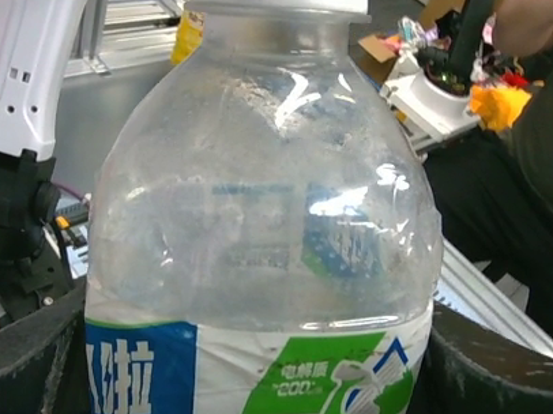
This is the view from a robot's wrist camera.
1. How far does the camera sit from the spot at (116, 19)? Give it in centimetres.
91.4 cm
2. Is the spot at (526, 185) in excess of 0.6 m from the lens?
Yes
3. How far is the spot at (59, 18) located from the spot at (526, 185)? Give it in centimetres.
88.7 cm
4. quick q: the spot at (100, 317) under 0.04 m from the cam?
No
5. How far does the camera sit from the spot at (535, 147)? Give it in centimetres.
100.0 cm
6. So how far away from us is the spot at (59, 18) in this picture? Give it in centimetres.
42.6 cm
